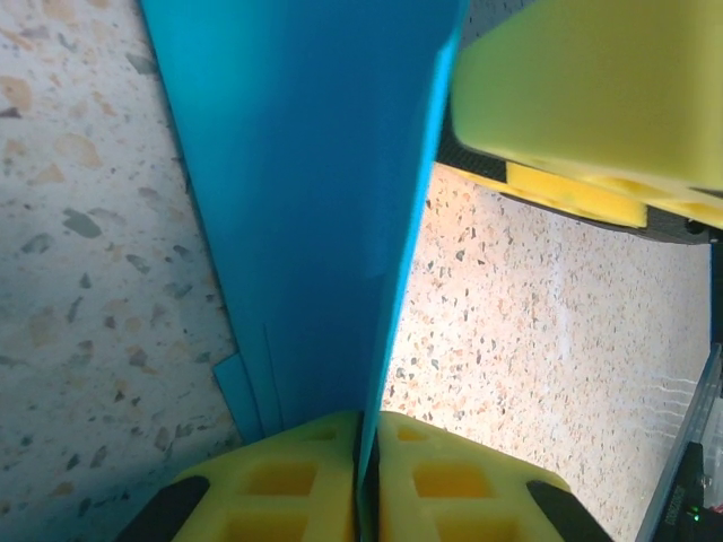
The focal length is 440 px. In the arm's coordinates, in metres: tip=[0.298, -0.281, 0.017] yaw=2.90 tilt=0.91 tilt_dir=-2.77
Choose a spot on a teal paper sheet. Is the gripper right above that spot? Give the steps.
Teal paper sheet: at (307, 104)
Where the gripper would land: (340, 422)
Gap right in the image ≈ -0.012 m
Gap up in the image ≈ 0.068 m
Image right, in the arm's axes = (cos(yaw), sin(yaw)) = (cos(2.90), sin(2.90)) = (-0.971, 0.239)
Image up, in the arm's axes = (-sin(yaw), cos(yaw)) = (-0.239, -0.971)
Move = gap right · image right + gap up · image up = -0.012 · (-0.971, 0.239) + 0.068 · (-0.239, -0.971) = (-0.005, -0.069) m
Target = tip + move = (0.298, -0.281) + (-0.005, -0.069) = (0.293, -0.350) m
Distance to move = √((-0.005)² + (-0.069)²) = 0.069 m
Lined up (within 0.02 m)? 0.069 ≥ 0.02, so no
